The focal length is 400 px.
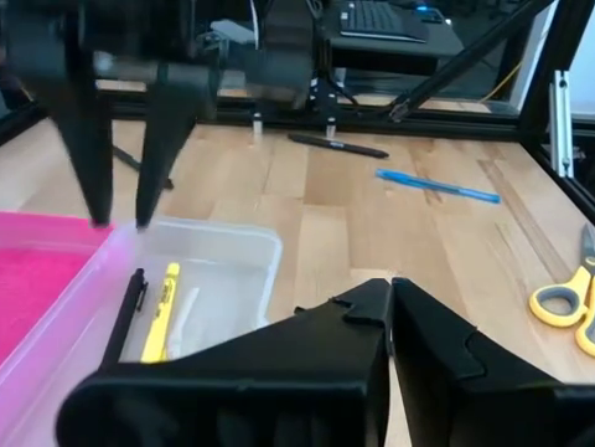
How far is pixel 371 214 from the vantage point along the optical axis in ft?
1.403

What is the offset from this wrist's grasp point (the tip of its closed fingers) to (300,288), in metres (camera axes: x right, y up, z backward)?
(-0.018, -0.034, -0.229)

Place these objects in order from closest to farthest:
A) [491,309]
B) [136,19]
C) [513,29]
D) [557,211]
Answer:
[136,19], [491,309], [557,211], [513,29]

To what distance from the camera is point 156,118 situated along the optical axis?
0.204 m

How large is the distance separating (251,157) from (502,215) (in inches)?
12.40

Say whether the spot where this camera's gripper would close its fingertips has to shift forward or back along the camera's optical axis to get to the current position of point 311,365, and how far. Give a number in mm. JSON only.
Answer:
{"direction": "back", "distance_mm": 53}

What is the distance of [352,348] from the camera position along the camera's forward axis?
65 mm

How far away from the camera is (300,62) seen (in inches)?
7.78

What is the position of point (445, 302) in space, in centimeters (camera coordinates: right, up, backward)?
(12.4, -6.6, -32.4)

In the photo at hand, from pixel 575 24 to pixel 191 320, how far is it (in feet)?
1.905

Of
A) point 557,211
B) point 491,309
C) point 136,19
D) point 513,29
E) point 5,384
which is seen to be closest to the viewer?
point 136,19

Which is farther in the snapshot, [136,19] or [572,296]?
[572,296]

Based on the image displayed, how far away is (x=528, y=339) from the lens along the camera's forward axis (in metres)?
0.291

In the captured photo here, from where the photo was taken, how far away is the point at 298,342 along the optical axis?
0.064 m

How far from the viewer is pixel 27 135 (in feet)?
1.843

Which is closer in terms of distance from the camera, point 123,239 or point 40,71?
point 40,71

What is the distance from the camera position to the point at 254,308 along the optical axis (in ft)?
1.030

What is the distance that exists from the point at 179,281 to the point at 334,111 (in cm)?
36.9

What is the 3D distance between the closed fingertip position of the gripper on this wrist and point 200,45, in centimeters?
15.8

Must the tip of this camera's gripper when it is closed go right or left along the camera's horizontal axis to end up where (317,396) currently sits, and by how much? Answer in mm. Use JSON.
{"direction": "left", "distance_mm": 20}

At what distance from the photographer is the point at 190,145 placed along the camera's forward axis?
55.0cm

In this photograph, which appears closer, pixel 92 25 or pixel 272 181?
pixel 92 25

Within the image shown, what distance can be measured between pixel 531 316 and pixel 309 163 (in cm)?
31.3

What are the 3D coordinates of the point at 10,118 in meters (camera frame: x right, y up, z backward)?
(-0.376, 0.138, -0.568)

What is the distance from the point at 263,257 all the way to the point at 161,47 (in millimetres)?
188

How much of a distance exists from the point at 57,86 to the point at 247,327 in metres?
0.189

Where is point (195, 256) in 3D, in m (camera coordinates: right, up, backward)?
(-0.086, -0.028, -0.355)
